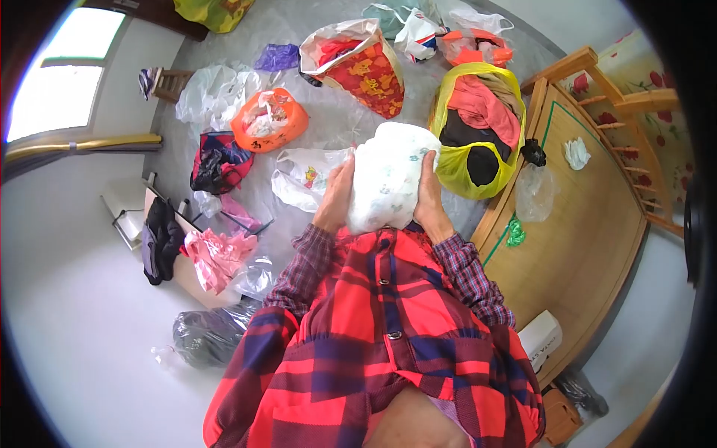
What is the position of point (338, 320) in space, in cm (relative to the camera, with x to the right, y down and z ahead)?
(-1.1, 9.3, 22.5)

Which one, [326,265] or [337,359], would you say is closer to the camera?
[337,359]

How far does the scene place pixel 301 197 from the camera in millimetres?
1090

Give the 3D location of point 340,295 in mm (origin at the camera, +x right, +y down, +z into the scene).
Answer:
(-11, 75, 259)

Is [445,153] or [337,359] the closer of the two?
[337,359]

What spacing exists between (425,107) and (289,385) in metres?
1.28

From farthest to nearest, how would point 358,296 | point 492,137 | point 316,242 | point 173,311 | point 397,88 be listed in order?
point 173,311, point 397,88, point 492,137, point 316,242, point 358,296

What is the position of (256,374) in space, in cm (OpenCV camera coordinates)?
(-9.1, 14.0, 17.9)

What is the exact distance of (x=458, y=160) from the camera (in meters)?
0.63

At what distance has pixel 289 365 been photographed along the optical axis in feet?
0.62

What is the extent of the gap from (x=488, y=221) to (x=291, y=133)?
1.02 m

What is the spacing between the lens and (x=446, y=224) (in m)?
0.36

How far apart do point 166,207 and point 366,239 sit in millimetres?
1061

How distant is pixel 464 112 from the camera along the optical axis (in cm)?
61.7

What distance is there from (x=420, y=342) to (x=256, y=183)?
1320 mm

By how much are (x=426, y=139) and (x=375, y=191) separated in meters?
0.13

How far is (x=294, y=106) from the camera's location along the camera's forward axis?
3.123ft

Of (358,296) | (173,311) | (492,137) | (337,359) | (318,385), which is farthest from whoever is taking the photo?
(173,311)

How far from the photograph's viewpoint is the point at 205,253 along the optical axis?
853mm

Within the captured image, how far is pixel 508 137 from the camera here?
1.914ft

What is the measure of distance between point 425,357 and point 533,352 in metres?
1.13

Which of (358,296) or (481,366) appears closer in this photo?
(481,366)

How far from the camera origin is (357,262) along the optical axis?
0.35 metres
